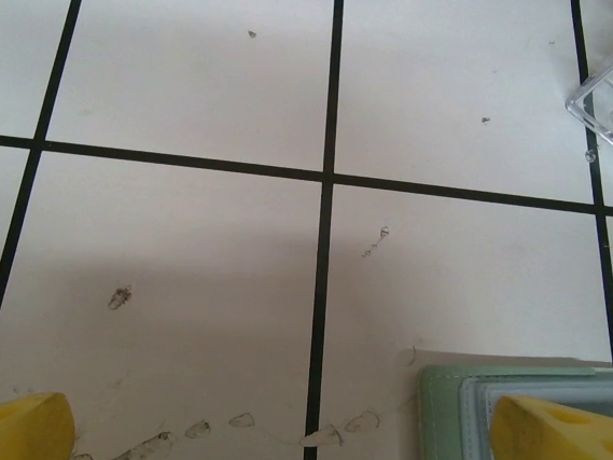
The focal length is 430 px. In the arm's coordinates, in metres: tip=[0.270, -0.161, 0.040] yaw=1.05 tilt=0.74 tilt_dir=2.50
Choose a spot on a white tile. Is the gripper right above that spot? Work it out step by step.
White tile: at (168, 75)
Going straight down, the gripper lands at: (269, 407)
Gap right in the picture ≈ -0.037 m
Gap up in the picture ≈ 0.113 m
Picture right, in the arm's axes = (cos(yaw), sin(yaw)) = (cos(1.05), sin(1.05)) = (0.498, 0.867)
Picture up, in the arm's axes = (-sin(yaw), cos(yaw)) = (-0.867, 0.498)
Move = gap right × picture right + gap up × picture up = -0.037 × (0.498, 0.867) + 0.113 × (-0.867, 0.498) = (-0.116, 0.024) m
Goal = tip + move = (0.270, -0.161) + (-0.116, 0.024) = (0.154, -0.137) m
Distance to move = √((-0.116)² + 0.024²) = 0.118 m
Lined up (within 0.02 m)? 0.118 ≥ 0.02, so no
